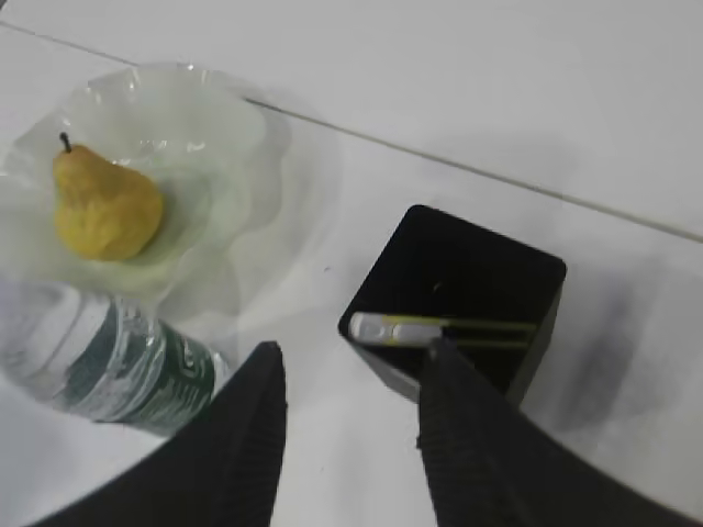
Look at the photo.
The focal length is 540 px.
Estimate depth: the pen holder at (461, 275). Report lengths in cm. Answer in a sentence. The pen holder at (461, 275) appears at a camera distance of 24.2 centimetres.
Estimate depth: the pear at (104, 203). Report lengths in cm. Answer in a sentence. The pear at (104, 203) appears at a camera distance of 37.4 centimetres.
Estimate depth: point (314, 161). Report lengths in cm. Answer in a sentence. Point (314, 161) appears at a camera distance of 42.2 centimetres.
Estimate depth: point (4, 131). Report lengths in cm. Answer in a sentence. Point (4, 131) appears at a camera distance of 54.1 centimetres.
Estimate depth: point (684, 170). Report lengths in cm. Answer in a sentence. Point (684, 170) appears at a camera distance of 33.8 centimetres.
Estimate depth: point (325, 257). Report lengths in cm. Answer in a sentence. Point (325, 257) appears at a camera distance of 37.9 centimetres.
